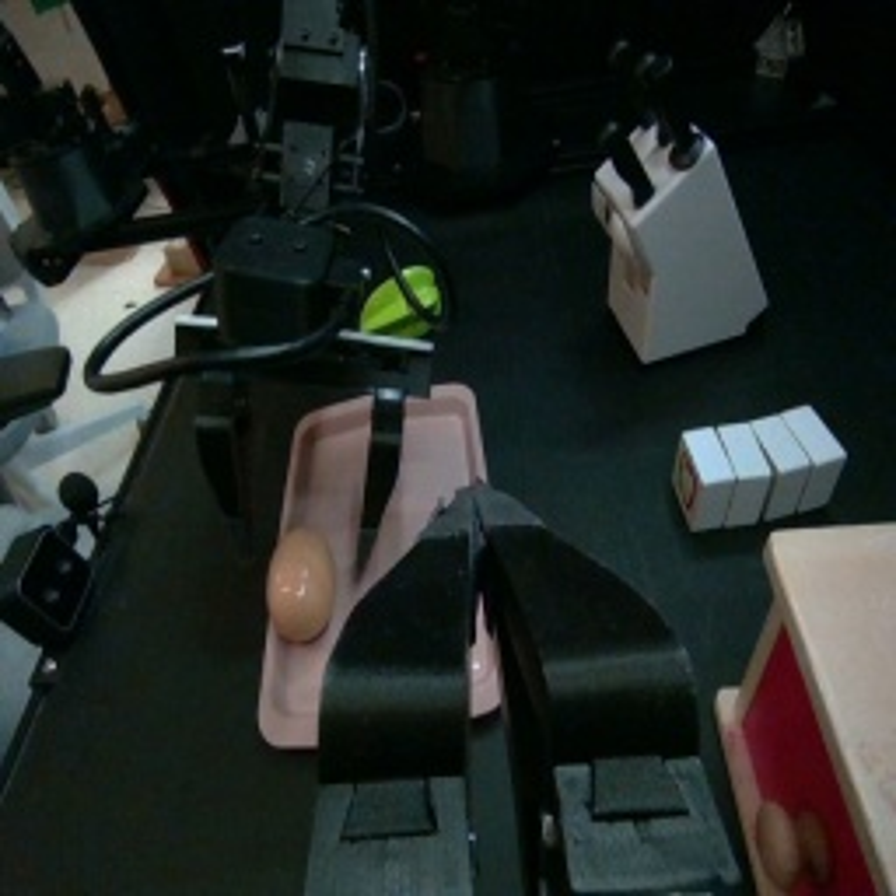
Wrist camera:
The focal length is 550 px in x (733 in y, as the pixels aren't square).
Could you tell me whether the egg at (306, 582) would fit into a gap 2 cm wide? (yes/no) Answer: No
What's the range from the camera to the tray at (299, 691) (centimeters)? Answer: 32 cm
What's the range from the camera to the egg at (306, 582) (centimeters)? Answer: 32 cm
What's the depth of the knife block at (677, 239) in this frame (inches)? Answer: 15 in
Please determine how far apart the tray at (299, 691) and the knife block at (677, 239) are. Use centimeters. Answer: 34 cm
